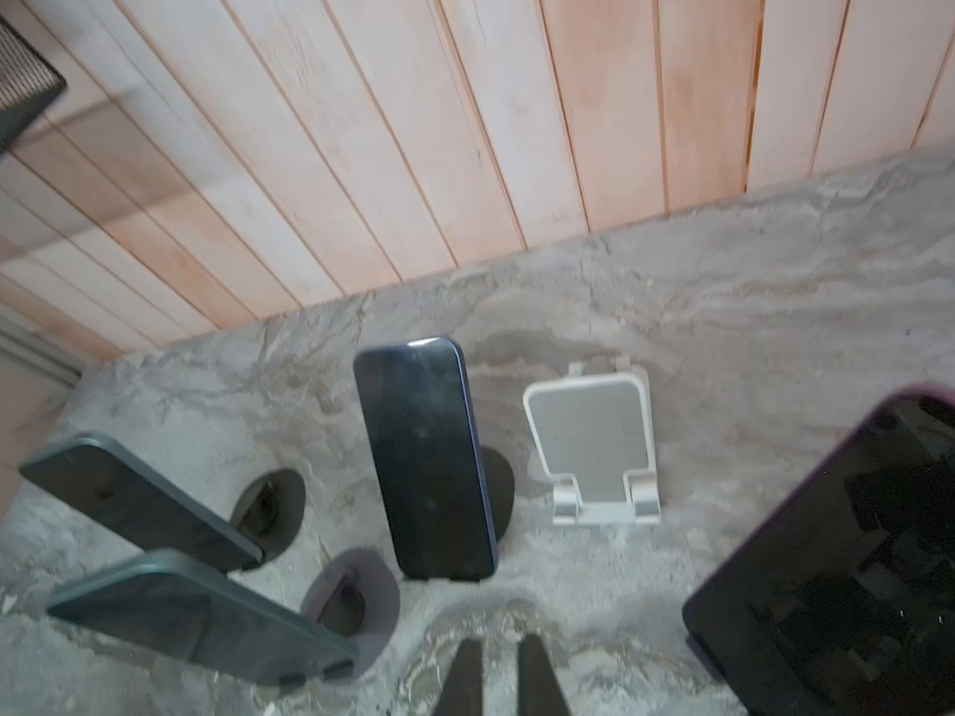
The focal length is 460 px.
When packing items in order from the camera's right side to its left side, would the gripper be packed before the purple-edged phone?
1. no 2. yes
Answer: 1
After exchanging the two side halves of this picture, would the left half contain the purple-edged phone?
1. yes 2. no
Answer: 1
